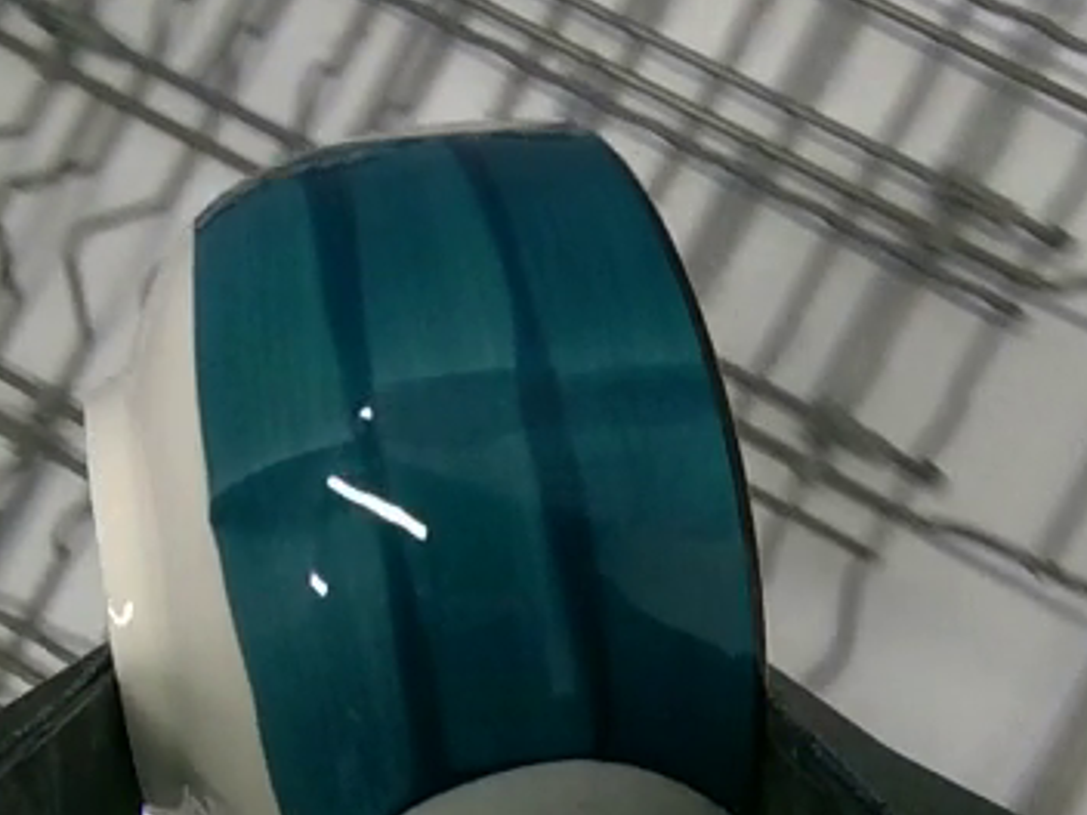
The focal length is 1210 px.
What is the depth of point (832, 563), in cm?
38.9
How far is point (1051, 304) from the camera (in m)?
0.386
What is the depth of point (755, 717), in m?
0.119
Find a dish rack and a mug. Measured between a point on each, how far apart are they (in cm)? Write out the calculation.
Dish rack: pixel (1036, 109), depth ≈ 38.4 cm
Mug: pixel (418, 476), depth ≈ 10.6 cm
Offset in the image plane ≈ 22.4 cm
Depth offset = 38.4 - 10.6 = 27.8 cm
Straight-line distance = √(offset in the image plane² + depth offset²) = √(22.4² + 27.8²) = 35.7 cm
